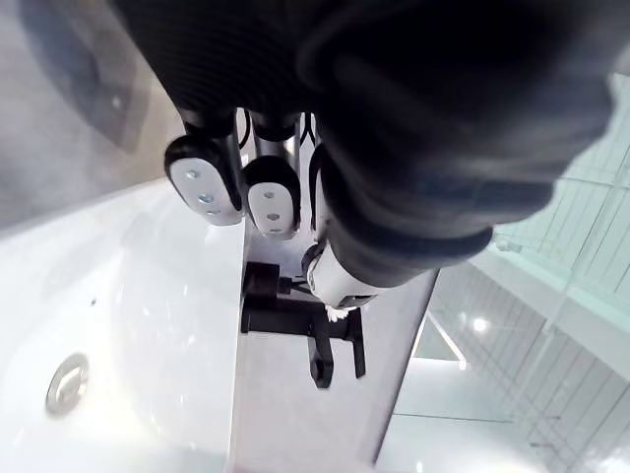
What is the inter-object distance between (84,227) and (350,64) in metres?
0.179

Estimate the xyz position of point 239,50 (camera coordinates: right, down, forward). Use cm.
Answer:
(-1.9, -4.3, 6.7)

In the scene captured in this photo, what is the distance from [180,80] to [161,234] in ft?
0.705

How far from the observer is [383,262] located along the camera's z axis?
0.111 metres

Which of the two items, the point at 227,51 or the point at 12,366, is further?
the point at 12,366

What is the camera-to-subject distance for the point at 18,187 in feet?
0.404

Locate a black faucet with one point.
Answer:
[306, 330]

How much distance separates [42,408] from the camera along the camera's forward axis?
0.619 ft

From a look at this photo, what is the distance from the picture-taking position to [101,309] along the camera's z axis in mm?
238

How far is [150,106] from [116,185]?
5.0 centimetres

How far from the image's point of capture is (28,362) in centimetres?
17.4

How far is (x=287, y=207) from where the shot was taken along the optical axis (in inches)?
4.64

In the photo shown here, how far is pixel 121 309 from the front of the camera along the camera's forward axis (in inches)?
9.84

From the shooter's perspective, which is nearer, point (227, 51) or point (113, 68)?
point (227, 51)

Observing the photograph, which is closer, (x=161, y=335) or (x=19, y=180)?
(x=19, y=180)

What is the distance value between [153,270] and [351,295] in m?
0.191

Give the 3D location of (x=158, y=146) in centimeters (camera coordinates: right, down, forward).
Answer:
(-10.9, -6.6, 19.8)

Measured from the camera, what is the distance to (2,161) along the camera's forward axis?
0.369 feet
